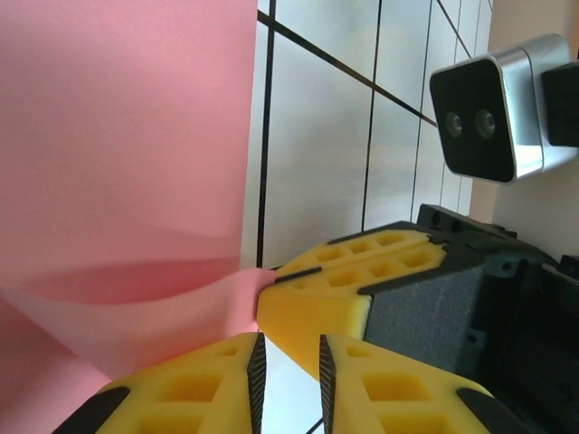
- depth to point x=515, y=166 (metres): 0.108
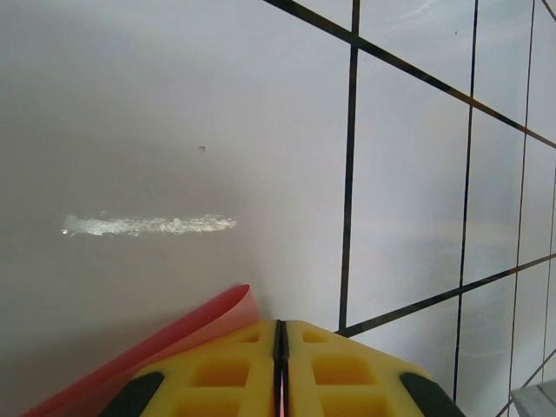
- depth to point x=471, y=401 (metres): 0.202
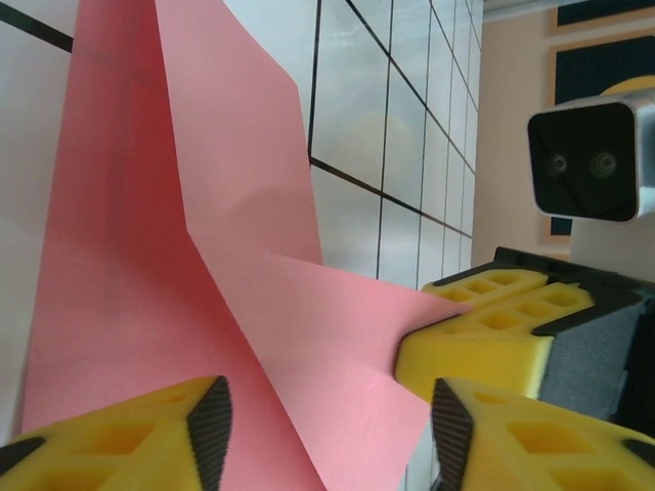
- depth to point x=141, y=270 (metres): 0.120
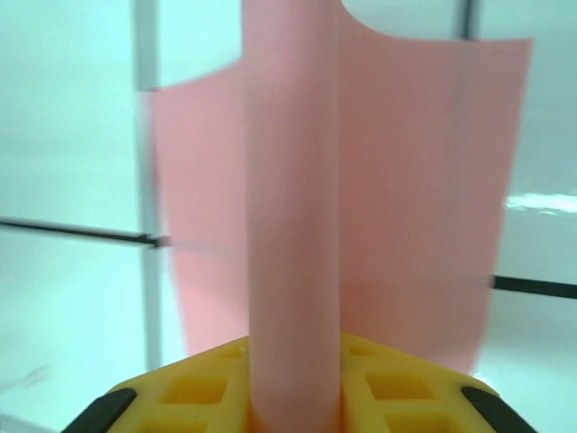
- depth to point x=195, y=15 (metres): 0.114
